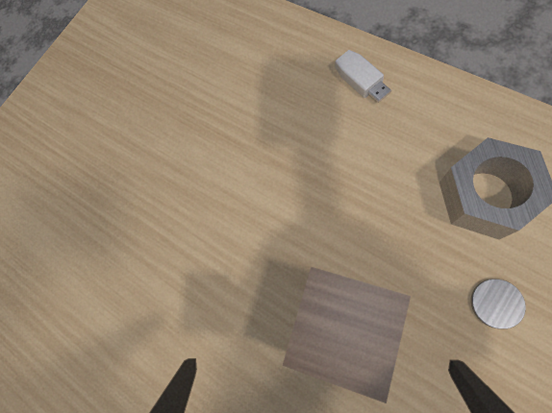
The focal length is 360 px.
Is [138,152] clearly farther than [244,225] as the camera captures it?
Yes

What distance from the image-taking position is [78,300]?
6.48 inches

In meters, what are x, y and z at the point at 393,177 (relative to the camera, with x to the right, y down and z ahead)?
(0.051, -0.013, 0.157)

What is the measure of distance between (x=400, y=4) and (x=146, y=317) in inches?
7.59

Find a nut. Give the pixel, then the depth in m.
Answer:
[514, 172], 0.140 m

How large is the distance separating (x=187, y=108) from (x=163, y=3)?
0.234 feet

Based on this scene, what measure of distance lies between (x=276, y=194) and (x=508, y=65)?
11.9 cm

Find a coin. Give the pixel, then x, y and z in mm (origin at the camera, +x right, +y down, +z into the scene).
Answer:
(498, 303), at (84, 37, 135)

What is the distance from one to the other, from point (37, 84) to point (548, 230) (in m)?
0.262

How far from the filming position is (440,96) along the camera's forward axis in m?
0.164

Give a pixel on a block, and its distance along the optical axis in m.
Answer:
(347, 333), 0.112 m

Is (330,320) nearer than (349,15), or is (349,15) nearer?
(330,320)

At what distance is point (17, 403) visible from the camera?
0.156m

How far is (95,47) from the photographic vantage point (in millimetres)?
206

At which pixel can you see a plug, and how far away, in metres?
[362, 76], 0.165 metres

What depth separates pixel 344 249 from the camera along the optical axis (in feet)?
0.498

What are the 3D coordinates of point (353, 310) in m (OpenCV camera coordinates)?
(0.025, 0.033, 0.114)

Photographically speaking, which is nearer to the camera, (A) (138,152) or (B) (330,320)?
(B) (330,320)

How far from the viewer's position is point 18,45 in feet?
0.714

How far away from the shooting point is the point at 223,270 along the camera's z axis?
0.158 metres

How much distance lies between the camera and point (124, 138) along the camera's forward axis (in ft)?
0.609
